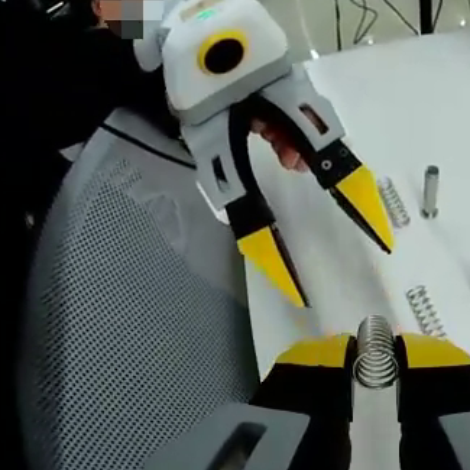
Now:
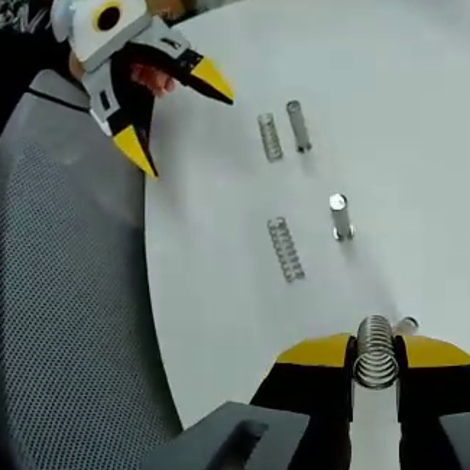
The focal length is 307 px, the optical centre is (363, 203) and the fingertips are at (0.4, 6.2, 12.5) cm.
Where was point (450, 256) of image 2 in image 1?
out of view
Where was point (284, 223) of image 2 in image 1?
[423, 291]
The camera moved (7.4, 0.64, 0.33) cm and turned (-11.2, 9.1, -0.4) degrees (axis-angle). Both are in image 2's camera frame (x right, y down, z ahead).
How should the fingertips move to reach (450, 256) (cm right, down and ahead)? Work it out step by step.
Same point in image 1: out of view, so can't triangulate
Depth ~ 23.8 cm
Right of the camera ~ 7.0 cm
Down from the camera ~ 4.3 cm
From the fingertips = (right, down, depth) - fingertips = (7.0, 4.3, 23.8) - (0.4, 6.2, 12.5) = (6.6, -1.9, 11.3) cm
If I closed now, would that point be between the fingertips? no
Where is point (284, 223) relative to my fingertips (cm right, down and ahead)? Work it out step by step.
Same point in image 1: (423, 291)
Lens distortion: small
Without the rotation = (423, 291) rotated by (11.2, -9.1, 0.4) degrees = (372, 228)
Parallax in x = 372 - 284 = 88 px
Pixels from centre = 372 - 363 = 9 px
Depth = (focal length * move right - pixels from centre * move ahead) / parallax = (307 * 7.4 - 9 * 0.33) / 88 = (2271.8 - 2.97) / 88 = 2268.83 / 88 = 25.8 cm
Right of the camera ~ -6.9 cm
Down from the camera ~ 1.7 cm
From the fingertips = (right, down, depth) - fingertips = (-6.9, 1.7, 25.8) - (0.4, 6.2, 12.5) = (-7.3, -4.5, 13.3) cm
If I closed now, would that point be between the fingertips? no
